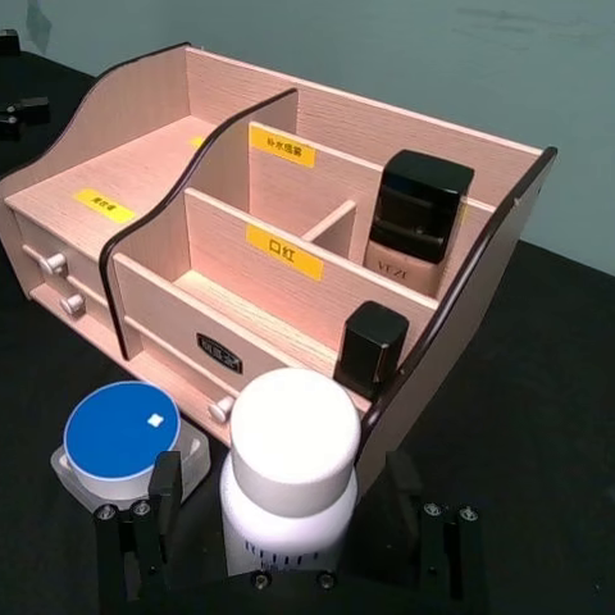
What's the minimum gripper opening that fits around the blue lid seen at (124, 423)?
5.3 cm
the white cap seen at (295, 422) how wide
3.3 cm
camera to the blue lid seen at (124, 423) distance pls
23.6 cm
